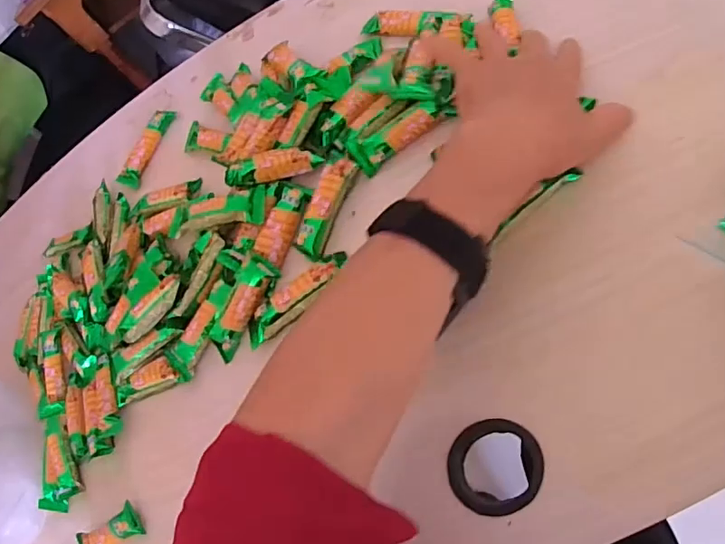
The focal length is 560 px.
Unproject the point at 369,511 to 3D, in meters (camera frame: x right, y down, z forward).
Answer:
(0.000, 0.103, 0.226)

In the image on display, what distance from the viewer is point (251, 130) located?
46.0 centimetres

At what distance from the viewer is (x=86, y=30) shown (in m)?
1.063

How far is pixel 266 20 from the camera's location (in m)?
0.562

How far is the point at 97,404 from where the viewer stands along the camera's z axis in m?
0.450

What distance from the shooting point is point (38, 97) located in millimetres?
1388

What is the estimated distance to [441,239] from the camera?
276 millimetres

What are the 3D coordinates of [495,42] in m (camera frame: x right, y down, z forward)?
(0.094, -0.174, 0.384)

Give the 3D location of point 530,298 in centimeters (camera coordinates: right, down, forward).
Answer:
(10.6, 1.7, 33.9)

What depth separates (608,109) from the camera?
34.7 centimetres

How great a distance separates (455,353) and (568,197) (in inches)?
5.05

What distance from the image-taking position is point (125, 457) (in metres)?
0.448

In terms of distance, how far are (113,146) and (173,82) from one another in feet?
0.352

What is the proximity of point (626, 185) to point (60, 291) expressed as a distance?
0.521 metres

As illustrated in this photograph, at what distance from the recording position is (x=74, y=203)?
61.4 cm
